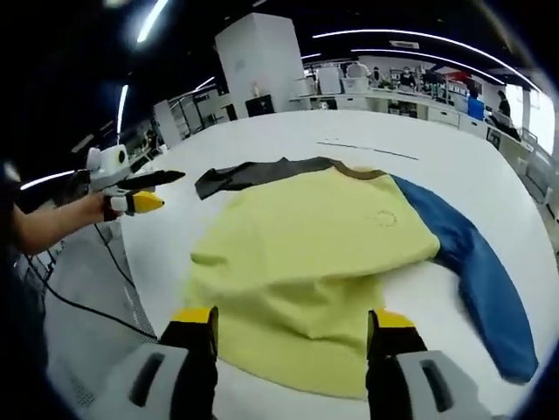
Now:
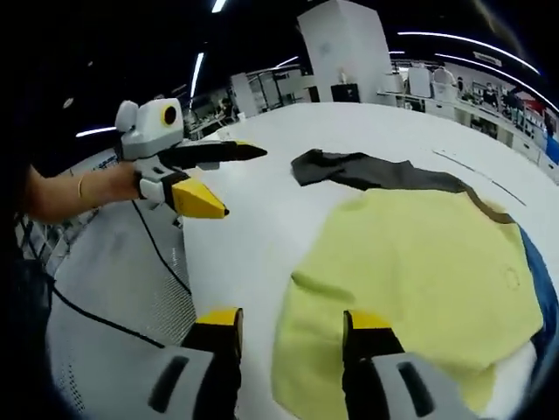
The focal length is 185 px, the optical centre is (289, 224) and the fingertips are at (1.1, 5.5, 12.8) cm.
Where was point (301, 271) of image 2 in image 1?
[195, 252]
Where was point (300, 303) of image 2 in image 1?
[197, 273]
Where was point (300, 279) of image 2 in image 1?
[195, 257]
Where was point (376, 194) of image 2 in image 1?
[249, 191]
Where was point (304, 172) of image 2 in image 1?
[204, 189]
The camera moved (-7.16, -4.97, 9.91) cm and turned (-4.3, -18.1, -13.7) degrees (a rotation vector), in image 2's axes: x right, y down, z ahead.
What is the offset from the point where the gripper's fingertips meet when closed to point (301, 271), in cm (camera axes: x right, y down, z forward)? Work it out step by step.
Same point in image 1: (195, 252)
Lens distortion: small
With the camera's turn undone = (195, 252) rotated by (4.3, 18.1, 13.7) degrees = (258, 222)
Parallax in y = 222 - 271 = -49 px
Pixels from centre = 222 - 224 = -2 px
Depth = (focal length * move down - pixels from centre * move ahead) / parallax = (185 * (-4.97) - (-2) * 9.91) / (-49) = (-919.45 - (-19.82)) / (-49) = -899.63 / (-49) = 18.4 cm
Right of the camera = (x - centre x) * depth / focal length = (301 - 289) * 18.4 / 185 = 1.2 cm
Down from the camera = (y - centre y) * depth / focal length = (271 - 224) * 18.4 / 185 = 4.7 cm
Offset = (right, down, depth) - fingertips = (1.2, 4.7, 18.4) - (1.1, 5.5, 12.8) = (0.1, -0.8, 5.6) cm
Is that point where the fingertips would close? no
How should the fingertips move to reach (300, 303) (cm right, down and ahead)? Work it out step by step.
Same point in image 1: (197, 273)
Lens distortion: noticeable, but triangulation still works here
With the camera's turn undone = (197, 273) rotated by (4.3, 18.1, 13.7) degrees = (256, 240)
Parallax in y = 240 - 303 = -63 px
Pixels from centre = 240 - 224 = 16 px
Depth = (focal length * move down - pixels from centre * move ahead) / parallax = (185 * (-4.97) - 16 * 9.91) / (-63) = (-919.45 - 158.56) / (-63) = -1078.01 / (-63) = 17.1 cm
Right of the camera: about 1.2 cm
Down from the camera: about 7.8 cm
Offset = (right, down, depth) - fingertips = (1.2, 7.8, 17.1) - (1.1, 5.5, 12.8) = (0.1, 2.3, 4.3) cm
Is that point where the fingertips would close? no
